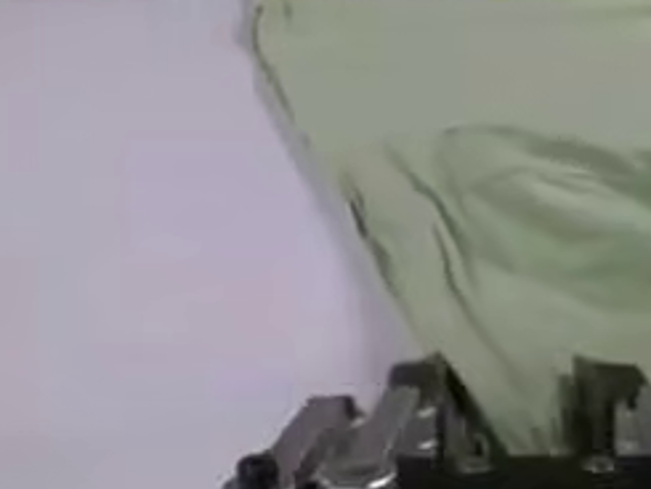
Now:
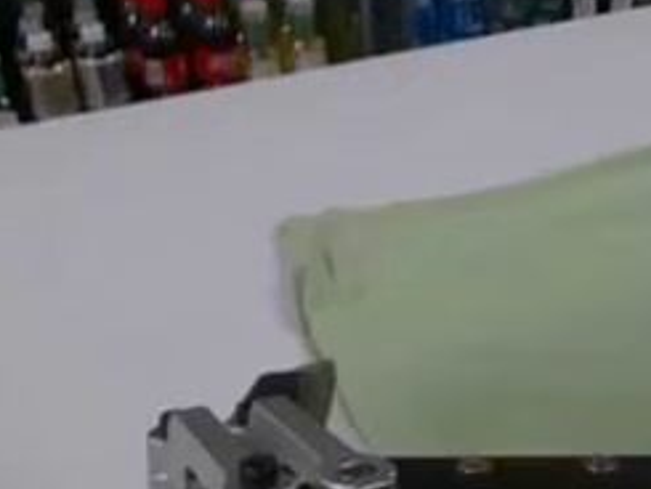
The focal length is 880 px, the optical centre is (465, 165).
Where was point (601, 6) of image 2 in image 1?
hidden
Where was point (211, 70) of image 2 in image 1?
hidden
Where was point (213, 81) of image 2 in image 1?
hidden
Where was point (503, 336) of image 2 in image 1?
[465, 307]
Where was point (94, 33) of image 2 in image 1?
out of view
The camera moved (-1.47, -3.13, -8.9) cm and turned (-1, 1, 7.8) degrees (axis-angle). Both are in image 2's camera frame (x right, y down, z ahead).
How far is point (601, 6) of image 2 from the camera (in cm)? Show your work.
In image 1: hidden, so can't triangulate
Estimated depth ≈ 153.6 cm
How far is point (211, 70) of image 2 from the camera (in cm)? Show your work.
In image 1: hidden, so can't triangulate
Estimated depth ≈ 124.8 cm
